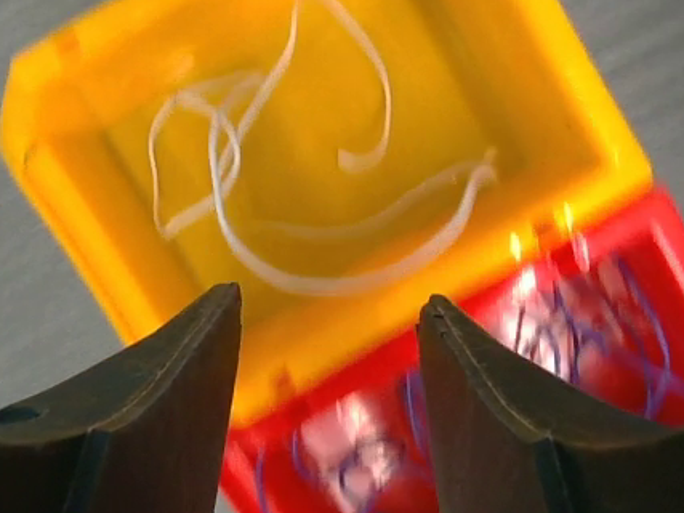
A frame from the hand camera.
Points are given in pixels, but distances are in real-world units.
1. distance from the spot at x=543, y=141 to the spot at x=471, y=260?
5.7cm
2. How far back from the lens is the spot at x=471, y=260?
18.1cm
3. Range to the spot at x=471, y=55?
22.9cm
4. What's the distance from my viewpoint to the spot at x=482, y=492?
8.7cm
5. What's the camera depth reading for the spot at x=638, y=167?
17.5cm
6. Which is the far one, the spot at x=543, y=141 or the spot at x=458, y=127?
The spot at x=458, y=127
